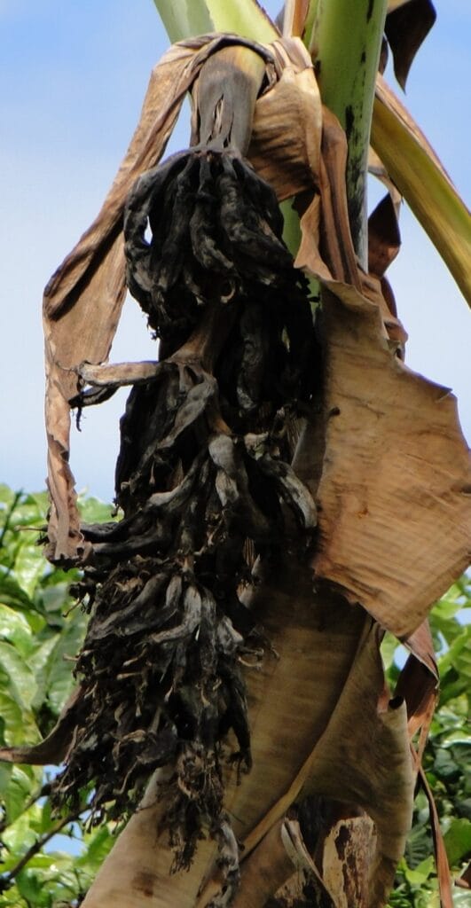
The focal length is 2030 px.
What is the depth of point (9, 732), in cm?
352.6
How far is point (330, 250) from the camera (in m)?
2.562
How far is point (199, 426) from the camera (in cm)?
241.0
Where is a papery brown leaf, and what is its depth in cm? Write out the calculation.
Location: (102, 278)
Edge pixels: (47, 555), (182, 43)
Size in the image = sqrt((182 - 47)^2 + (555 - 43)^2) = 529 px
Physical size ≈ 67.0 cm
Depth = focal length * physical size / size in the image = 2030 * 67.0 / 529 = 257.1 cm
